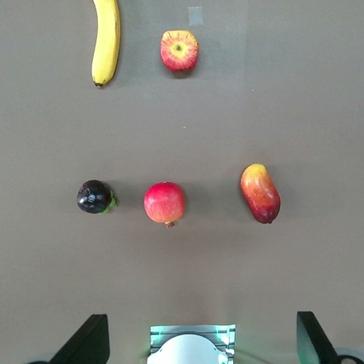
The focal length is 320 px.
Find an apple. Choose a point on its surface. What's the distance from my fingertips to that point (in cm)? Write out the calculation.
Where the fingertips would meet: at (204, 320), depth ≈ 16.4 cm
Apple: at (179, 52), depth ≈ 51.5 cm
Forward = object depth − fingertip depth = 51.5 − 16.4 = 35.1 cm
Right of the fingertips ≈ -6.3 cm
Down from the fingertips ≈ -30.1 cm
Straight-line distance = √(forward² + right² + down²) = √(35.1² + (-6.3)² + (-30.1)²) = 46.7 cm
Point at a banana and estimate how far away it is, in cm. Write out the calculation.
Pixel: (108, 41)
Opposite edges: (96, 42), (119, 43)
Apparent size = √((119 − 96)² + (43 − 42)²) = 23 px
Real size ≈ 3.8 cm
Distance = focal length × real size / apparent size = 320 × 3.8 / 23 = 52.9 cm
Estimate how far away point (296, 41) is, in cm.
57.9
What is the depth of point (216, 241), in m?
0.679
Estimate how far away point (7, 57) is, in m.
0.543
